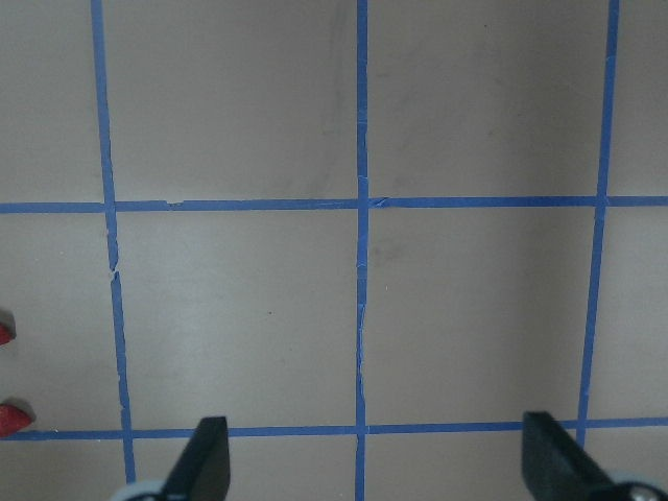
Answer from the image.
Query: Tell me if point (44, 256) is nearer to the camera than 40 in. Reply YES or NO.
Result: YES
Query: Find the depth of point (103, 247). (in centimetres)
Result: ~47 cm
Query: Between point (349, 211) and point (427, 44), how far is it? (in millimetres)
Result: ~171 mm
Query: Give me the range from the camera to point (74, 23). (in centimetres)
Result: ~44 cm
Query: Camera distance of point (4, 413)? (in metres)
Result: ~0.48 m
